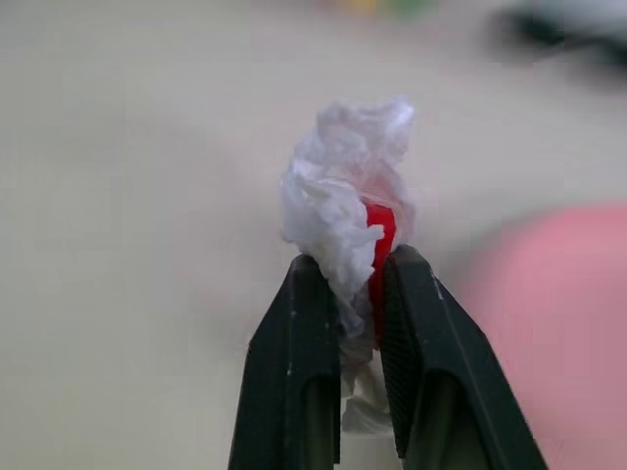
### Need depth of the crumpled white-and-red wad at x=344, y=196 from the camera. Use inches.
3.0 inches

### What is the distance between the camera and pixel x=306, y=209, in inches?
3.1 inches

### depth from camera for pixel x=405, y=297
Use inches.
2.7 inches

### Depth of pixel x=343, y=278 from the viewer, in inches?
2.9 inches

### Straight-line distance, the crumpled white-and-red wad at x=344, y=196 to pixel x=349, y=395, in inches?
1.7 inches

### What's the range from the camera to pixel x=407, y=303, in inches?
2.6 inches

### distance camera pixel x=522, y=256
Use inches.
6.4 inches

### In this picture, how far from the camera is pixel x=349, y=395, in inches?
3.2 inches

